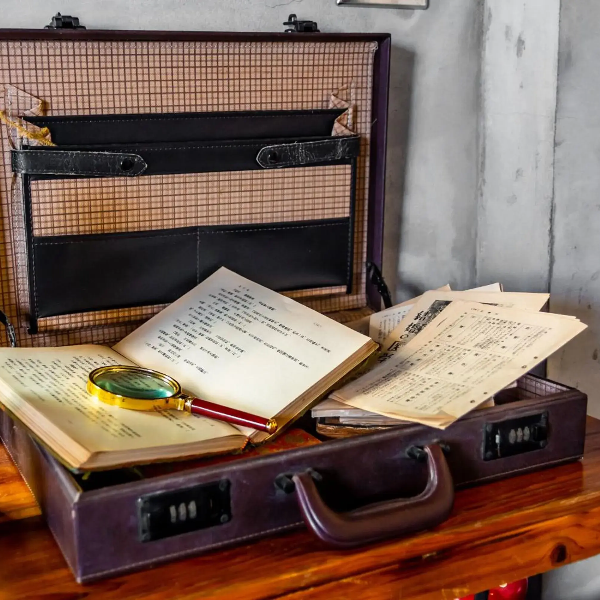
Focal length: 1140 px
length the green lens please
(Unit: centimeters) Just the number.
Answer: 6.9
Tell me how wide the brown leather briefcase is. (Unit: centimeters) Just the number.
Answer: 44.7
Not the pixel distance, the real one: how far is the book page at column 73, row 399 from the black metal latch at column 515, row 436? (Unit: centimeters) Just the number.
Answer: 37.7
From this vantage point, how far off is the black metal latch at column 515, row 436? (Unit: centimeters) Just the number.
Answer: 97.8
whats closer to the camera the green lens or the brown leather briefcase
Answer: green lens
